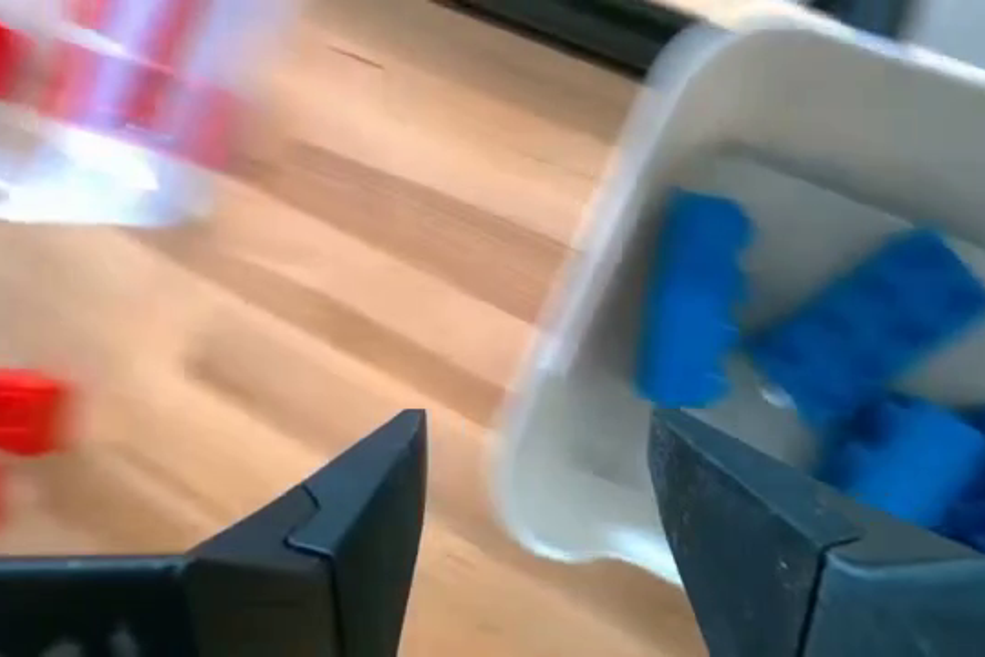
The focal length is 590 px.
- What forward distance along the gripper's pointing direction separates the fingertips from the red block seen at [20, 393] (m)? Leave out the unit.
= 0.13
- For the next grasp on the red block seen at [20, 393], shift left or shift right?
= left
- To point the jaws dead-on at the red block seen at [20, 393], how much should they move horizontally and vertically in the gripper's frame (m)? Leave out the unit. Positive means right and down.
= [-0.21, 0.06]
